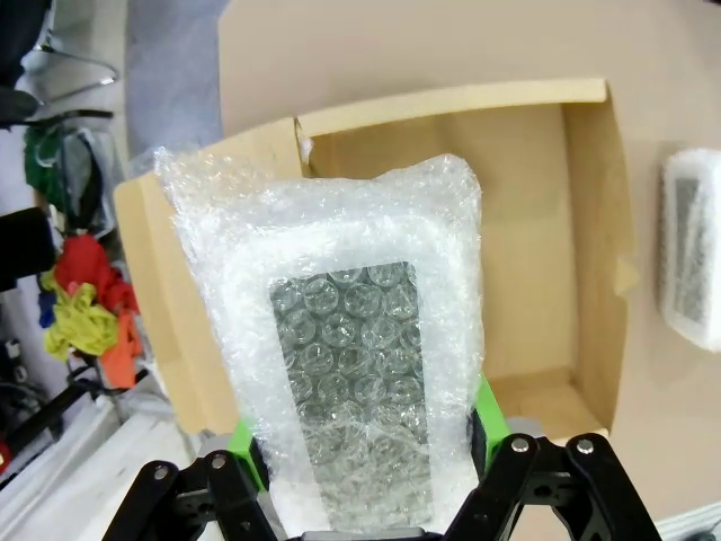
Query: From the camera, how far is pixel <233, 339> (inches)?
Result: 4.1 inches
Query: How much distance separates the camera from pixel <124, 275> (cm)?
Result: 118.5 centimetres
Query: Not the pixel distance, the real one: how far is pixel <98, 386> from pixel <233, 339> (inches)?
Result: 67.7 inches
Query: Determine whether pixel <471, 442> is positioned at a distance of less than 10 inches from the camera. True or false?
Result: true
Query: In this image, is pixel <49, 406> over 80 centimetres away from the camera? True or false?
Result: true
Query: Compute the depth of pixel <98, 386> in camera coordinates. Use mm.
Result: 1393 millimetres
